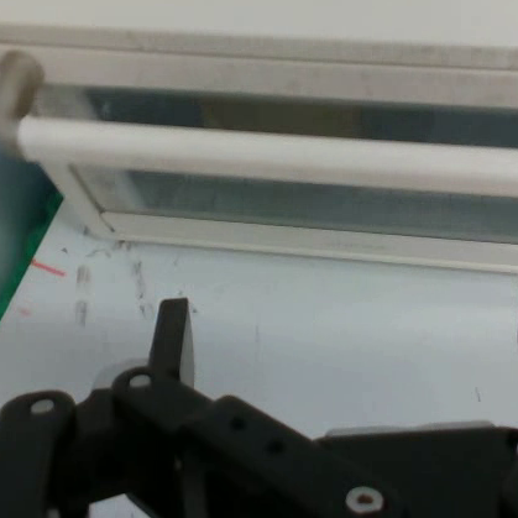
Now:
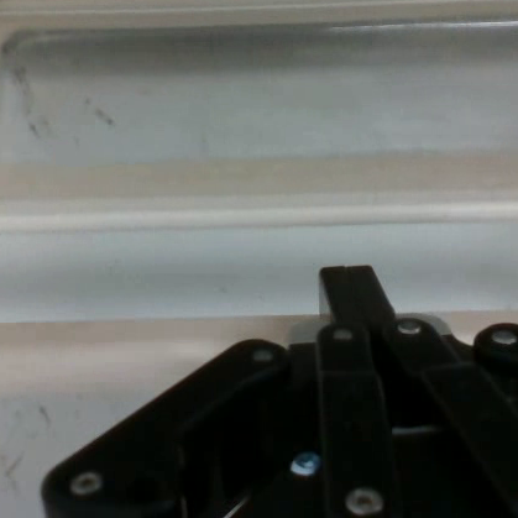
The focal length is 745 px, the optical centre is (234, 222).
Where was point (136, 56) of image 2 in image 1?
[218, 254]
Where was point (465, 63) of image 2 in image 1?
[451, 291]
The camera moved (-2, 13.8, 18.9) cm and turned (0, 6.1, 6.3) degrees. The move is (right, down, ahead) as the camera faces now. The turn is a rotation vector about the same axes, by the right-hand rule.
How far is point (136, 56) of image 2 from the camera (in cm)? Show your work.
In image 1: (218, 254)
Lens distortion: small
With the camera's turn undone = (218, 254) rotated by (0, -6.1, -6.3) degrees = (142, 260)
Parallax in y = 260 - 56 = 204 px
Pixels from centre = 260 - 222 = 38 px
Depth = (focal length * move down - pixels from centre * move ahead) / parallax = (745 * 13.8 - 38 * 18.9) / 204 = (10281 - 718.2) / 204 = 9562.8 / 204 = 46.9 cm
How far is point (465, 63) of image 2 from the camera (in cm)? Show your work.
In image 1: (451, 291)
Lens distortion: small
With the camera's turn undone = (451, 291) rotated by (0, -6.1, -6.3) degrees = (373, 270)
Parallax in y = 270 - 63 = 207 px
Pixels from centre = 270 - 222 = 48 px
Depth = (focal length * move down - pixels from centre * move ahead) / parallax = (745 * 13.8 - 48 * 18.9) / 207 = (10281 - 907.2) / 207 = 9373.8 / 207 = 45.3 cm
